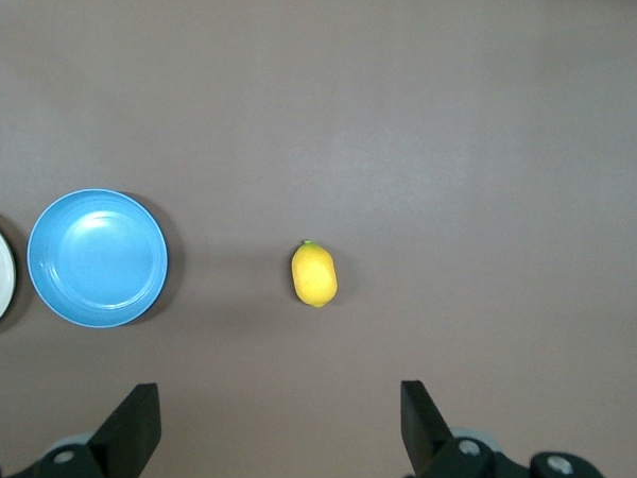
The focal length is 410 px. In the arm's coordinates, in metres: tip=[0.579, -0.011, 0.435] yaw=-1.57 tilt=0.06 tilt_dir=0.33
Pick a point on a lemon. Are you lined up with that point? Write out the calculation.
Lemon: pixel (313, 273)
Going straight down, the gripper lands at: (303, 265)
Gap right in the image ≈ 0.014 m
Gap up in the image ≈ -0.009 m
Image right, in the arm's axes = (cos(yaw), sin(yaw)) = (cos(-1.57), sin(-1.57)) = (0.001, -1.000)
Image up, in the arm's axes = (-sin(yaw), cos(yaw)) = (1.000, 0.001)
Move = gap right × image right + gap up × image up = 0.014 × (0.001, -1.000) + (-0.009) × (1.000, 0.001) = (-0.009, -0.014) m
New position = tip + move = (0.579, -0.011) + (-0.009, -0.014) = (0.570, -0.025) m
Length of the move = √((-0.009)² + (-0.014)²) = 0.017 m
Lined up (within 0.02 m)? 0.017 < 0.02, so yes
